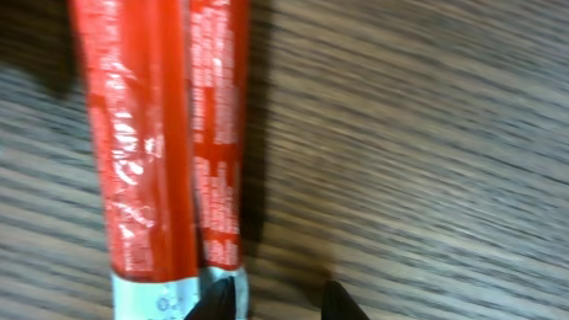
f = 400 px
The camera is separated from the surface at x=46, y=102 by 8.4 cm.
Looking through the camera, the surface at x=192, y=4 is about 6.8 cm away.
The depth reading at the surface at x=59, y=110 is 8.4 cm.
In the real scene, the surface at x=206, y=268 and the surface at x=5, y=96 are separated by 5.7 cm, point to point.
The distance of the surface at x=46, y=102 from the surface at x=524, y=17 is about 9.5 cm.
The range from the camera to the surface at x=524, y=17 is 6.9 cm.
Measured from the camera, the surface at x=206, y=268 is 9.1 cm away.
